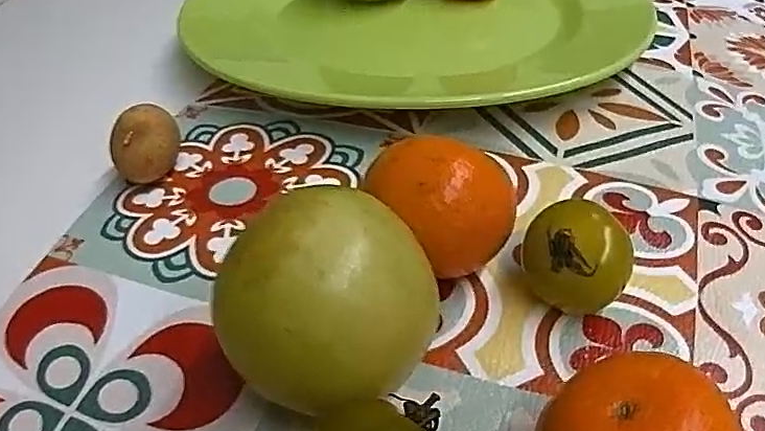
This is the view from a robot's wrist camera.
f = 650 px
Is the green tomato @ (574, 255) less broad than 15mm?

no

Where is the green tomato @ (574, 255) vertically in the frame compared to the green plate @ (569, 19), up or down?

down

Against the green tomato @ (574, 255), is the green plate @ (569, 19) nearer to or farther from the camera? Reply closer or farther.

farther

